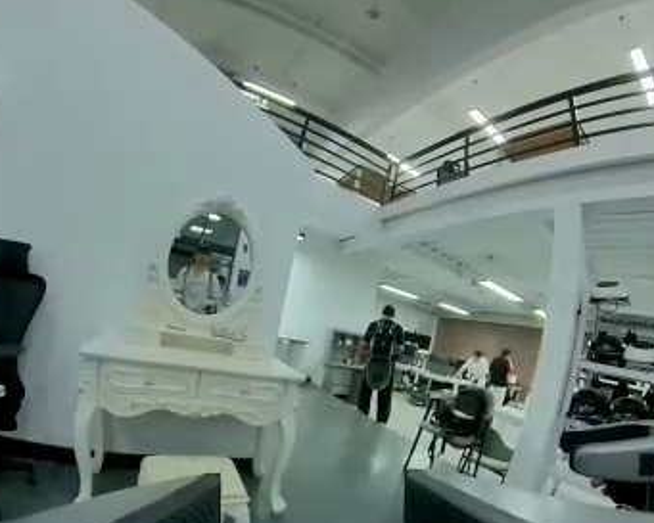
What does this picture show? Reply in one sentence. A large white indoor workspace with an ornate white vanity and oval mirror on the left, a few people and work tables in the background, and a railed upper level above.
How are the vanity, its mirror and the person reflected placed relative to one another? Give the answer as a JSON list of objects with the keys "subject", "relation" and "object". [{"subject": "oval mirror", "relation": "on", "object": "white vanity"}, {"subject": "reflection of a person", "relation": "in", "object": "oval mirror"}]
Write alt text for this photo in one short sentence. A white vanity with an oval mirror stands in a spacious workshop where people are busy in the background.
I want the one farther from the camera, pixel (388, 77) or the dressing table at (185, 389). pixel (388, 77)
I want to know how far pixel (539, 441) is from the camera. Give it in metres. 1.58
